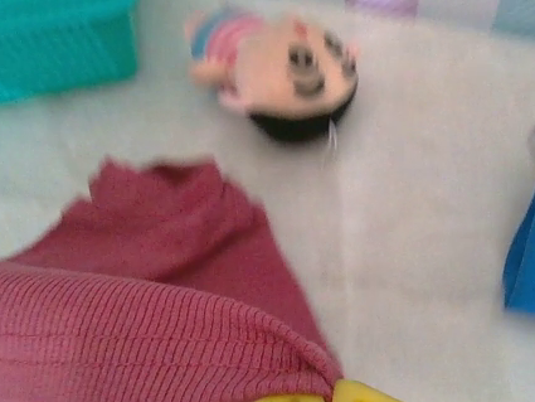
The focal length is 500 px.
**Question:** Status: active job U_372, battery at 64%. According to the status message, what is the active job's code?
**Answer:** U_372

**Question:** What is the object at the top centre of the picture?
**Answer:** a doll with black hair

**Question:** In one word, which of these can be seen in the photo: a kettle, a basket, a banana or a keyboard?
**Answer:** basket

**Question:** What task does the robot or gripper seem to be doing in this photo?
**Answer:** handling a piece of clothing

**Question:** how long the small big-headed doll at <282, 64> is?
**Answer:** 16.7 centimetres

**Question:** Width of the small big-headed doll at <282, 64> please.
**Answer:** 10.1 centimetres

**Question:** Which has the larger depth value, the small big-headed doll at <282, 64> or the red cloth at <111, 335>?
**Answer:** the small big-headed doll

